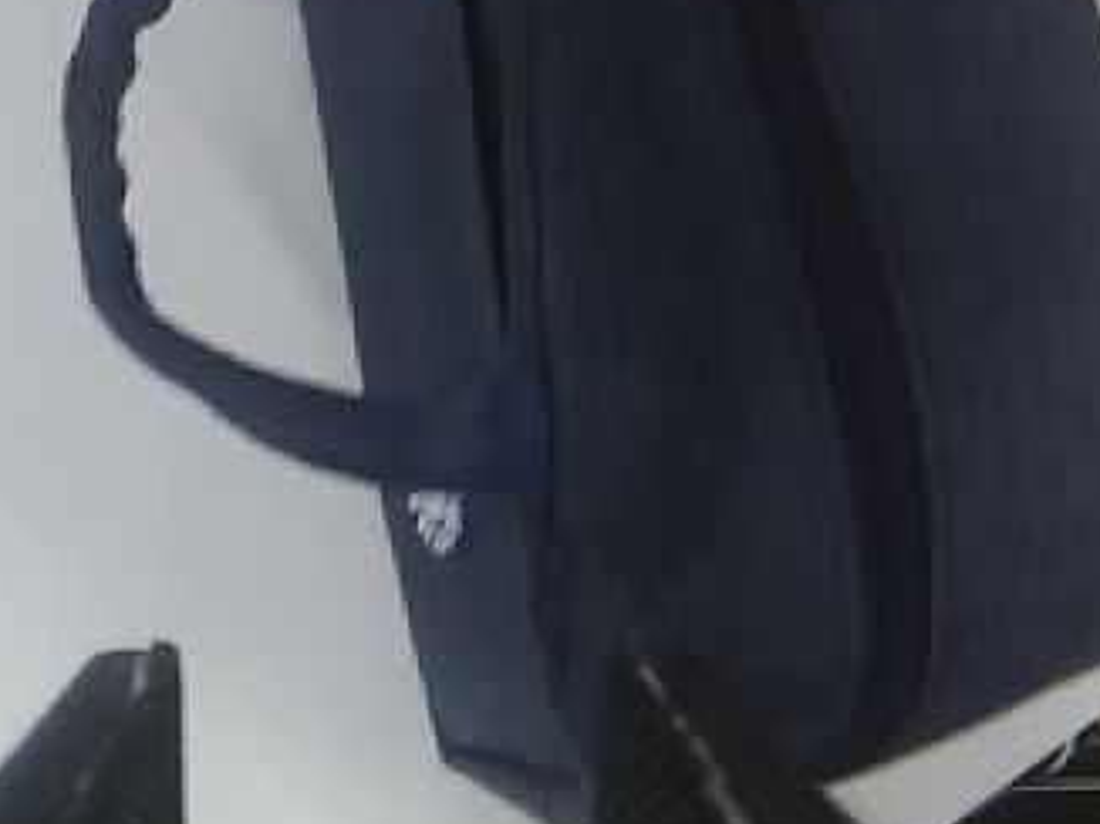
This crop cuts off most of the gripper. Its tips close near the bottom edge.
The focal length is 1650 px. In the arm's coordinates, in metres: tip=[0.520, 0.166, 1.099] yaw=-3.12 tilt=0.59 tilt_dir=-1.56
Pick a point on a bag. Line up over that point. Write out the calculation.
Bag: pixel (794, 359)
Spot straight below the gripper: (369, 738)
Gap right in the image ≈ 0.057 m
Gap up in the image ≈ 0.056 m
Image right, in the arm's axes = (cos(yaw), sin(yaw)) = (cos(-3.12), sin(-3.12)) = (-1.000, -0.022)
Image up, in the arm's axes = (-sin(yaw), cos(yaw)) = (0.022, -1.000)
Move = gap right · image right + gap up · image up = 0.057 · (-1.000, -0.022) + 0.056 · (0.022, -1.000) = (-0.056, -0.057) m
New position = tip + move = (0.520, 0.166) + (-0.056, -0.057) = (0.464, 0.109) m
Distance to move = √((-0.056)² + (-0.057)²) = 0.080 m
Lined up before the move (within 0.02 m)? 0.080 ≥ 0.02, so no
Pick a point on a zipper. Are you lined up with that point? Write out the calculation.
Zipper: pixel (862, 336)
Spot straight below the gripper: (369, 738)
Gap right in the image ≈ 0.064 m
Gap up in the image ≈ 0.058 m
Image right, in the arm's axes = (cos(yaw), sin(yaw)) = (cos(-3.12), sin(-3.12)) = (-1.000, -0.022)
Image up, in the arm's axes = (-sin(yaw), cos(yaw)) = (0.022, -1.000)
Move = gap right · image right + gap up · image up = 0.064 · (-1.000, -0.022) + 0.058 · (0.022, -1.000) = (-0.063, -0.059) m
New position = tip + move = (0.520, 0.166) + (-0.063, -0.059) = (0.457, 0.107) m
Distance to move = √((-0.063)² + (-0.059)²) = 0.086 m
Lined up (within 0.02 m)? 0.086 ≥ 0.02, so no
